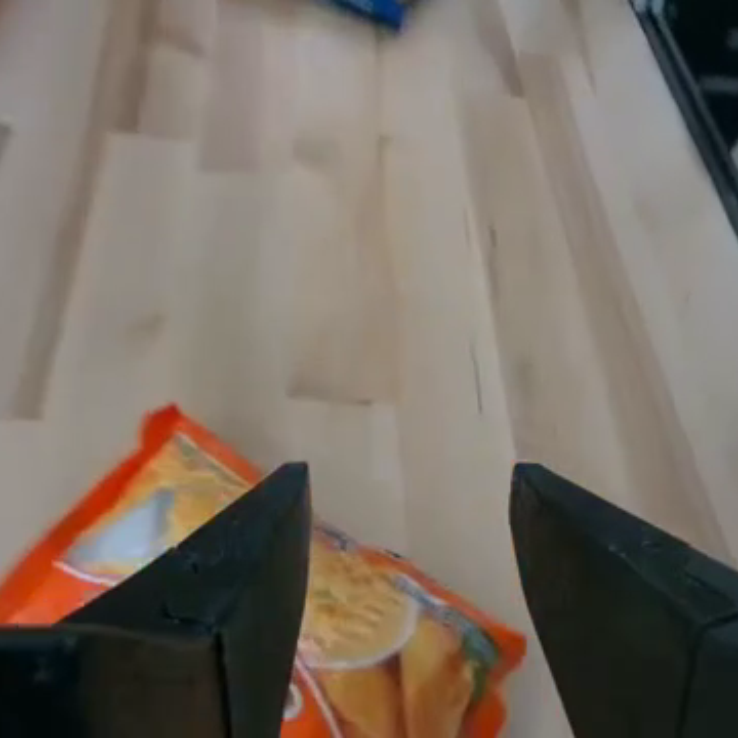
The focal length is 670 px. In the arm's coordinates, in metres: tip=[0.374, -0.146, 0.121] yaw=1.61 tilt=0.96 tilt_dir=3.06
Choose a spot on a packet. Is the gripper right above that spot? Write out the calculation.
Packet: at (347, 613)
Spot straight below the gripper: (339, 622)
Offset right in the picture ≈ 0.002 m
Offset up in the picture ≈ 0.002 m
Picture right, in the arm's axes = (cos(yaw), sin(yaw)) = (cos(1.61), sin(1.61)) = (-0.039, 0.999)
Picture up, in the arm's axes = (-sin(yaw), cos(yaw)) = (-0.999, -0.039)
Move = offset right × picture right + offset up × picture up = 0.002 × (-0.039, 0.999) + 0.002 × (-0.999, -0.039) = (-0.002, 0.002) m
New position = tip + move = (0.374, -0.146) + (-0.002, 0.002) = (0.372, -0.144) m
Length of the move = √((-0.002)² + 0.002²) = 0.003 m
Lined up (within 0.02 m)? 0.003 < 0.02, so yes
